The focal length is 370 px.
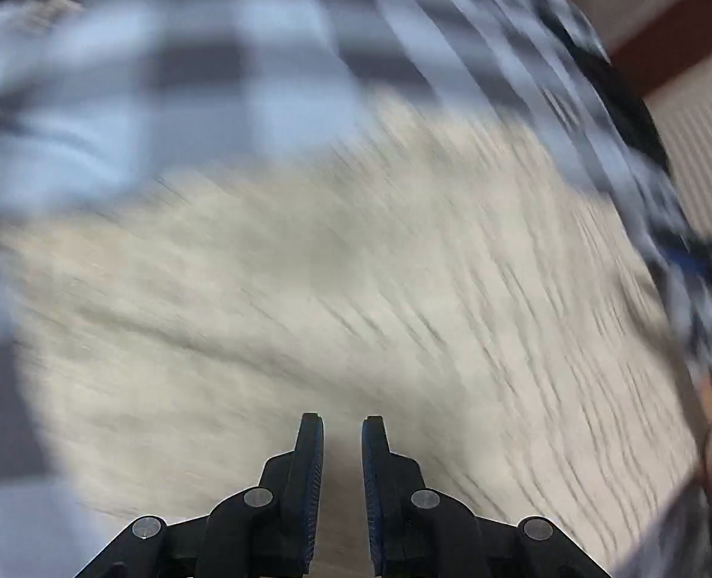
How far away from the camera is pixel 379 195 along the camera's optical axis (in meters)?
0.242

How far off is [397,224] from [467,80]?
24.4 cm

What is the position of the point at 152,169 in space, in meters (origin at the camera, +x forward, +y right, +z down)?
(0.191, -0.122, -0.076)

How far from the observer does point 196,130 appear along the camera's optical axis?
0.211 metres

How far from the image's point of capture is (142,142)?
19.4cm

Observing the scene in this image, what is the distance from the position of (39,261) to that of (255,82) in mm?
194

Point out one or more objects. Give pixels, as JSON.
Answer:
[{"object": "red-brown strip", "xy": [699, 15]}]

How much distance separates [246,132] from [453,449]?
24.3 centimetres

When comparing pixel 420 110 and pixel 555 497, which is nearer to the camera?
pixel 555 497

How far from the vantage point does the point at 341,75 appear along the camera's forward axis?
0.277m

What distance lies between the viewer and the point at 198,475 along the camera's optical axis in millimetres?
152

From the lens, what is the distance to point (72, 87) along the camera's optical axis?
0.604 feet

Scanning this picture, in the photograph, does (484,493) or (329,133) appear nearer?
(484,493)

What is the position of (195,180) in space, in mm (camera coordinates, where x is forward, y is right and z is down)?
(199, -95, -67)

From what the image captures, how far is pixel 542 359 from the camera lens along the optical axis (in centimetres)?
25.5

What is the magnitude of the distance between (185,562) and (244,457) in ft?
0.374

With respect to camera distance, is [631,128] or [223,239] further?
[631,128]

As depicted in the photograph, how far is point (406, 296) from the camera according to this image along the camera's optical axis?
0.730 ft
